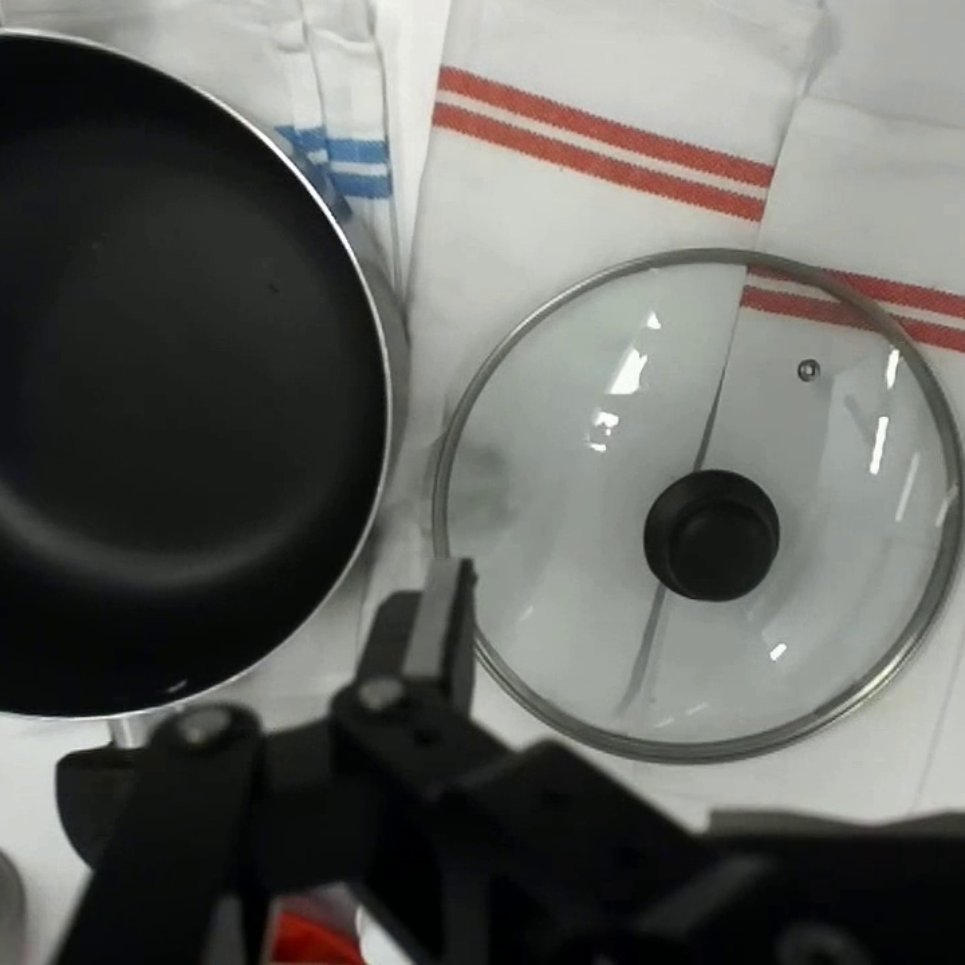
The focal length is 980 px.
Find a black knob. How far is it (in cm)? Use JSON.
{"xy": [709, 534], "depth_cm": 42.8}
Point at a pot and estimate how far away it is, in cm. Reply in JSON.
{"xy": [48, 323], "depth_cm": 44.5}
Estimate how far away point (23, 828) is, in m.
0.509
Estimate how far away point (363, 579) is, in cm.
47.1
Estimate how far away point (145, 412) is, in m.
0.455
